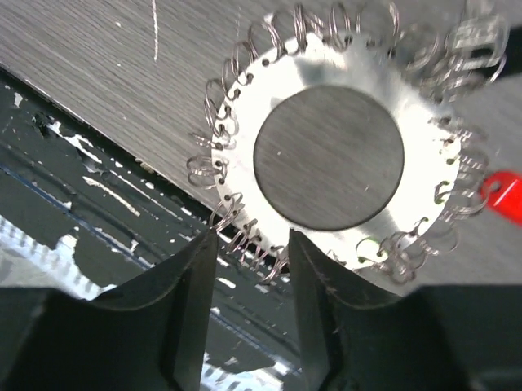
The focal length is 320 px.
Lateral shift needed to align the end effector with the red key (cm)?
13 to the right

Along the gripper's forward direction, how far do the fingertips have left to the red key (cm)? Number only.
3

